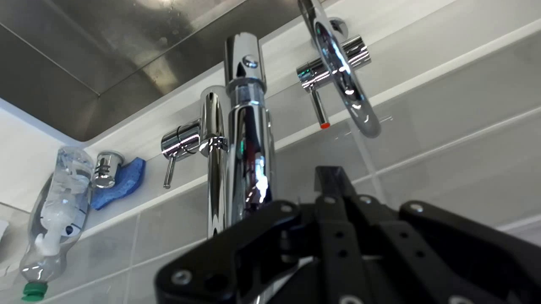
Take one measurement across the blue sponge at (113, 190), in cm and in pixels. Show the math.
Actual size ≈ 12.7 cm
Edge pixels: (95, 209), (144, 160)
Apparent size = √((144 − 95)² + (209 − 160)²) = 69 px
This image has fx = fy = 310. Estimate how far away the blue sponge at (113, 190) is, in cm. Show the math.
Distance from the camera = focal length × actual size ÷ apparent size = 310 × 12.7 ÷ 69 = 57.1 cm
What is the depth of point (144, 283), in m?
0.470
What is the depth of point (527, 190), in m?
0.305
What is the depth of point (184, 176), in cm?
52.3
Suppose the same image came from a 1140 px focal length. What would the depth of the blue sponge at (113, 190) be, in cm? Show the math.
Distance from the camera = focal length × actual size ÷ apparent size = 1140 × 12.7 ÷ 69 = 209.8 cm
